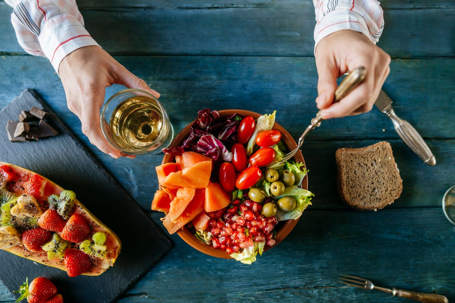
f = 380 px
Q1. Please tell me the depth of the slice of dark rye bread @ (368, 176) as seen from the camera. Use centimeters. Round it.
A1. It's 65 cm away.

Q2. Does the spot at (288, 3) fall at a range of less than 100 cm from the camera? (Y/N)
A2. Y

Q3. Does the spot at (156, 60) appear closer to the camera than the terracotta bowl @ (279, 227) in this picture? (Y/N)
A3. N

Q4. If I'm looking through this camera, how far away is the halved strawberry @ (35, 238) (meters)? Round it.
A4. About 0.62 m.

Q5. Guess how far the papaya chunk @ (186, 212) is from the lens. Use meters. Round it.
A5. Roughly 0.54 m.

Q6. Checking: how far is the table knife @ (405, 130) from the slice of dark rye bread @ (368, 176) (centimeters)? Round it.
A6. Around 10 cm, point to point.

